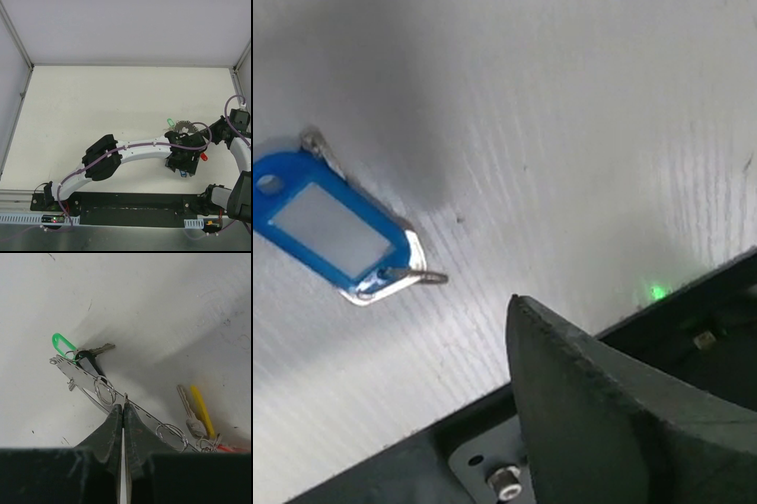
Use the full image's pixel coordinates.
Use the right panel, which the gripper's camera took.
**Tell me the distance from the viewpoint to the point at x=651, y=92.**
166 millimetres

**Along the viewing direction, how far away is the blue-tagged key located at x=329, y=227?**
142 millimetres

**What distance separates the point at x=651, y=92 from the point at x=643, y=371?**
89 millimetres

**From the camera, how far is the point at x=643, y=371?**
100 millimetres

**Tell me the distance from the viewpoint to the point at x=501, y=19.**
132 millimetres

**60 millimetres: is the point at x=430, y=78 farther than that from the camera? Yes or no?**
yes

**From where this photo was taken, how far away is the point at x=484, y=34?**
132 millimetres

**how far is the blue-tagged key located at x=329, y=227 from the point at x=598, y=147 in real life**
73 millimetres

